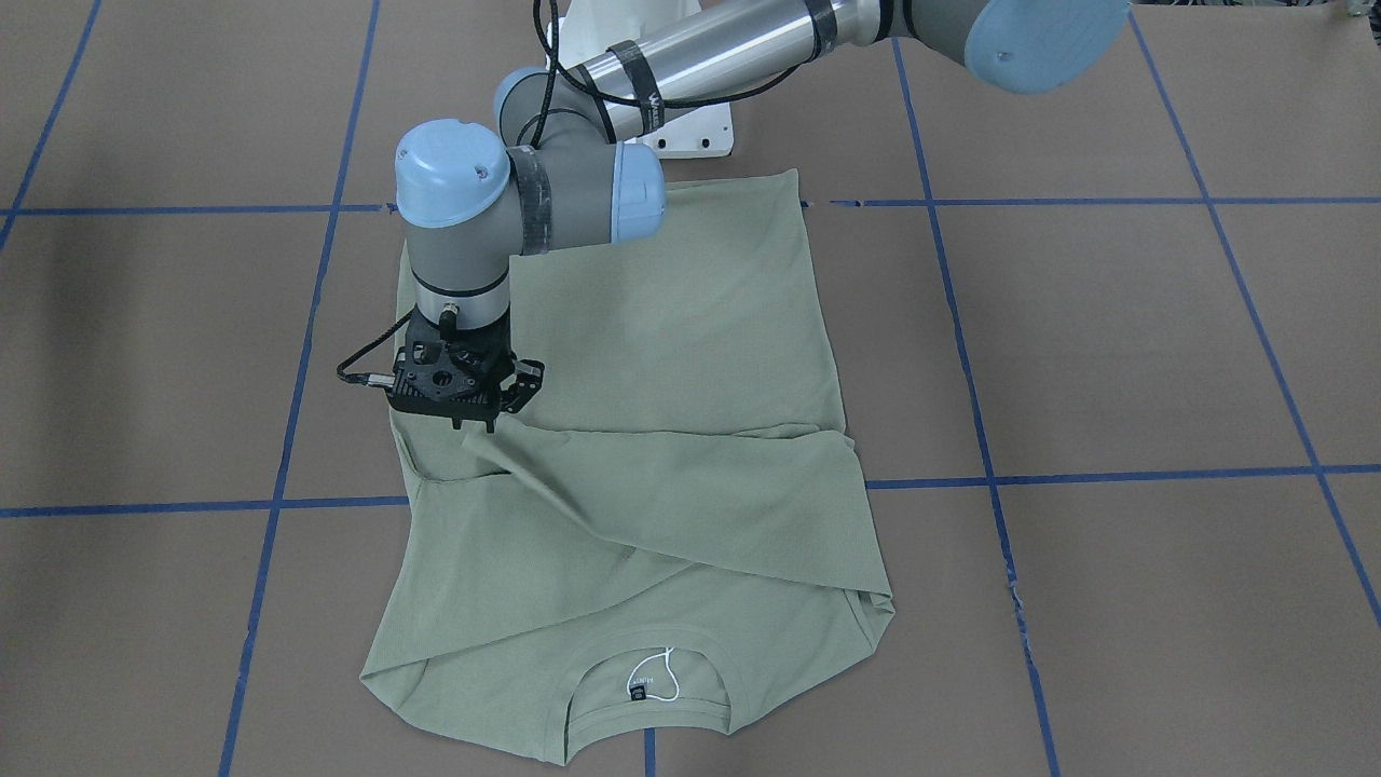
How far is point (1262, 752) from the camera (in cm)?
75.1
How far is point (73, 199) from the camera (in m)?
0.96
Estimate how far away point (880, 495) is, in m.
0.84
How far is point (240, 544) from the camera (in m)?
0.79
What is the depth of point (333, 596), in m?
0.78
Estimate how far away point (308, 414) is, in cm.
85.2
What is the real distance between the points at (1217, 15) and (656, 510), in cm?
121.9
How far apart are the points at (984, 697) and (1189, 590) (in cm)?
26.9
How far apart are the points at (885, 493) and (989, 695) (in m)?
0.23
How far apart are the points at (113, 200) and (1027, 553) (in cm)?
120.8
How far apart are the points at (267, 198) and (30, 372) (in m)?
0.33
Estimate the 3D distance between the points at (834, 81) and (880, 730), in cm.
88.7
